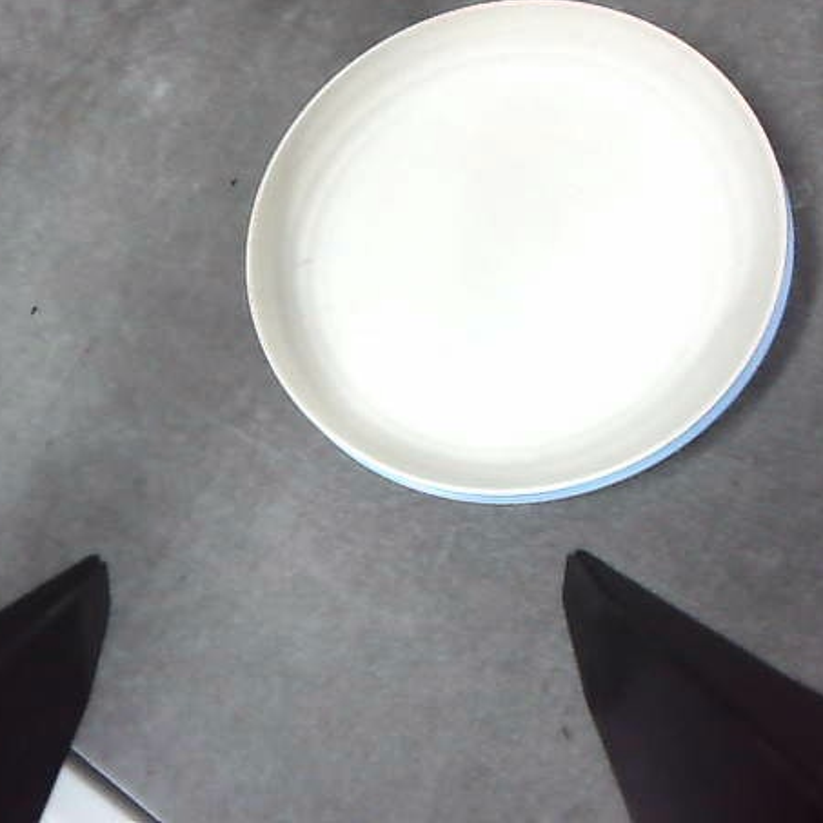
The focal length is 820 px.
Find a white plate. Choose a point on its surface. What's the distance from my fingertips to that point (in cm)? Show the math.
Where the fingertips would meet: at (342, 581), depth ≈ 12.3 cm
White plate: at (522, 246), depth ≈ 34.1 cm
Forward = object depth - fingertip depth = 34.1 - 12.3 = 21.8 cm
Right of the fingertips ≈ 7.6 cm
Down from the fingertips ≈ -8.7 cm
Total distance = √(forward² + right² + down²) = √(21.8² + 7.6² + (-8.7)²) = 24.7 cm
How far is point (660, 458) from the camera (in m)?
0.28
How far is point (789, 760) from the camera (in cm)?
7.1
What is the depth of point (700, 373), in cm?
29.5
